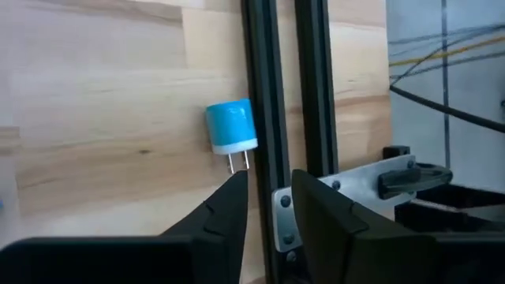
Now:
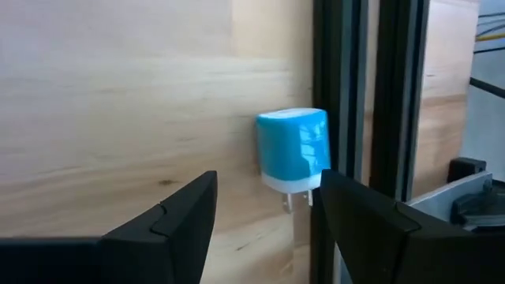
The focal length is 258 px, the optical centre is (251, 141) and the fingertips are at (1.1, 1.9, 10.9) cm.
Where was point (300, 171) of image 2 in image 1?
[232, 139]
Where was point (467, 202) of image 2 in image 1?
[391, 176]
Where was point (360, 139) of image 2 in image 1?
[285, 123]
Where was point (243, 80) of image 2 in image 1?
[194, 84]
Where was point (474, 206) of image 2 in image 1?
[398, 179]
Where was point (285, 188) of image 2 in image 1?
[224, 151]
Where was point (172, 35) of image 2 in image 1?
[144, 55]
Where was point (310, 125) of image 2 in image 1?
[238, 108]
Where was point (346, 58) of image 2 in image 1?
[266, 67]
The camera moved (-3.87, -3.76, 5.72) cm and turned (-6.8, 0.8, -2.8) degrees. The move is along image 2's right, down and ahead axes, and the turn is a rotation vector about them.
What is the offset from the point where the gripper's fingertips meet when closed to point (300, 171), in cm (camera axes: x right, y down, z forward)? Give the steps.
Match in image 1: (232, 139)
Lens distortion: small
Corrected for the turn = (232, 139) rotated by (6.8, -0.8, 2.8) degrees = (229, 107)
Parallax in x = 229 − 300 = -71 px
Pixels from centre = 229 − 251 = -22 px
Depth = (focal length × move right − pixels from centre × move ahead) ÷ parallax = (258 × (-3.87) − (-22) × 5.72) ÷ (-71) = (-998.46 − (-125.84)) ÷ (-71) = -872.62 ÷ (-71) = 12.3 cm
Right of the camera = (x − centre x) × depth ÷ focal length = (300 − 251) × 12.3 ÷ 258 = 2.3 cm
Down from the camera = (y − centre y) × depth ÷ focal length = (171 − 141) × 12.3 ÷ 258 = 1.4 cm
From the fingertips = (right, down, depth) − fingertips = (2.3, 1.4, 12.3) − (1.1, 1.9, 10.9) = (1.2, -0.5, 1.4) cm
Between the fingers? maybe
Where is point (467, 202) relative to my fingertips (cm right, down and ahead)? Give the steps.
Match in image 1: (391, 176)
Lens distortion: small
Corrected for the turn = (391, 176) rotated by (6.8, -0.8, 2.8) degrees = (384, 152)
Parallax in x = 384 − 467 = -83 px
Pixels from centre = 384 − 251 = 133 px
Depth = (focal length × move right − pixels from centre × move ahead) ÷ parallax = (258 × (-3.87) − 133 × 5.72) ÷ (-83) = (-998.46 − 760.76) ÷ (-83) = -1759.22 ÷ (-83) = 21.2 cm
Right of the camera ≈ 18.0 cm
Down from the camera ≈ 5.1 cm
From the fingertips = (right, down, depth) − fingertips = (18.0, 5.1, 21.2) − (1.1, 1.9, 10.9) = (16.9, 3.2, 10.3) cm
Between the fingers? no
